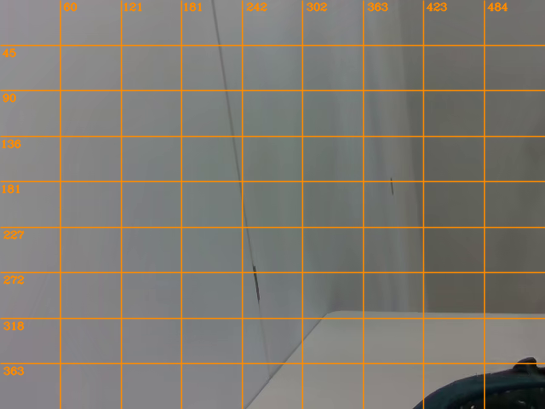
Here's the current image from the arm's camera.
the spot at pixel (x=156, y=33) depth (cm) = 46.2
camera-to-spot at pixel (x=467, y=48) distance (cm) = 138.4
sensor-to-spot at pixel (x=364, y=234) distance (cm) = 100.6
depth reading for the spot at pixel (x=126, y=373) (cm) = 40.8
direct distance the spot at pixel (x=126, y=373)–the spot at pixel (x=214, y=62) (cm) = 31.9
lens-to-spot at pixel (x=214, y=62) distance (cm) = 54.7
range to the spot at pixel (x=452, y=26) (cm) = 139.1
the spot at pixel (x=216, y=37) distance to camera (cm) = 55.3
